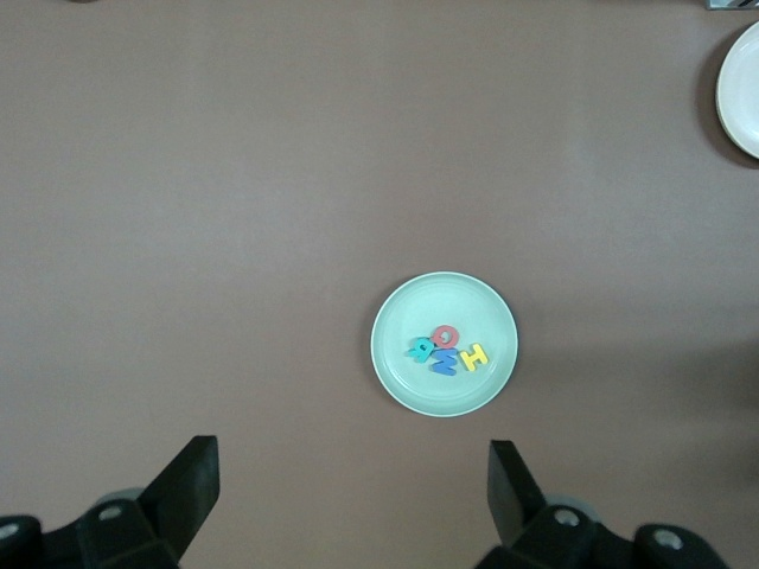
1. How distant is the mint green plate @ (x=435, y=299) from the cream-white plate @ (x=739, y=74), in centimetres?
50.5 cm
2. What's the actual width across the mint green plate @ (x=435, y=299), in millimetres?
197 mm
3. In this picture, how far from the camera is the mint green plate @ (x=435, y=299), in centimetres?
64.0 cm
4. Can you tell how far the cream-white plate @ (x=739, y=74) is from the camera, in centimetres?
61.1 cm
